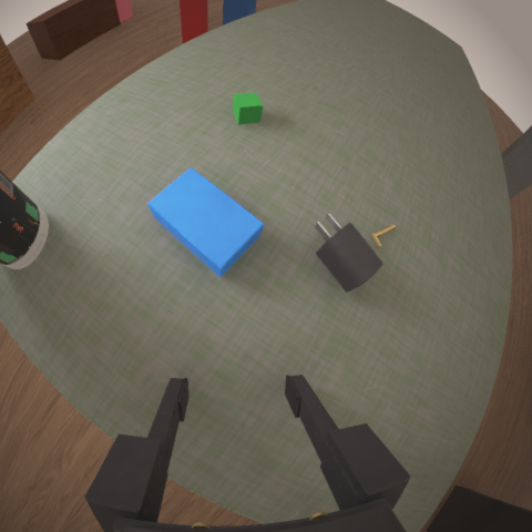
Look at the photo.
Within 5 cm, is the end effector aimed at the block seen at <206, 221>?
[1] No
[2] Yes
[1]
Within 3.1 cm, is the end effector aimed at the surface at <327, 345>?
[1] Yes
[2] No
[2]
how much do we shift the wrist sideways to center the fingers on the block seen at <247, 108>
right by 1.5 cm
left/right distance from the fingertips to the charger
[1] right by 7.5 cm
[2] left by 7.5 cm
[1]
